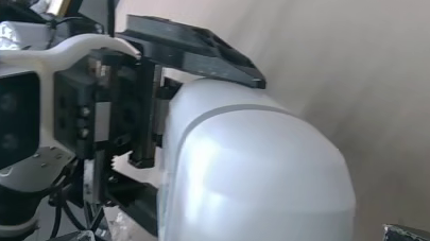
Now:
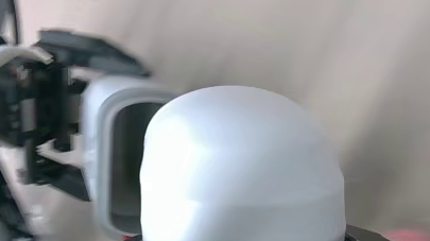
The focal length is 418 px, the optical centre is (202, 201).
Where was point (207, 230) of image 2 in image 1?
moved
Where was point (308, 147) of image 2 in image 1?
moved
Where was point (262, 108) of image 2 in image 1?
moved
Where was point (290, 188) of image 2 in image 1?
moved
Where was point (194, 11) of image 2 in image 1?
[334, 1]
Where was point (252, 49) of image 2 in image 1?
[421, 52]
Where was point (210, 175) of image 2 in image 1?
moved
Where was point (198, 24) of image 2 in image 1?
[337, 18]
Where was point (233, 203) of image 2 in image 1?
moved
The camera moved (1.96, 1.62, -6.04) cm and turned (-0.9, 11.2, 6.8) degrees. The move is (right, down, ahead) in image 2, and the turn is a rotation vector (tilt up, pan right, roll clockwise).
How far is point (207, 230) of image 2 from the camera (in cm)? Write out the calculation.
Match in image 1: it moved, so can't triangulate
Estimated depth: about 7.6 cm
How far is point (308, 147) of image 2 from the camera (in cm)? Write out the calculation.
Match in image 1: it moved, so can't triangulate
Estimated depth: about 8.1 cm
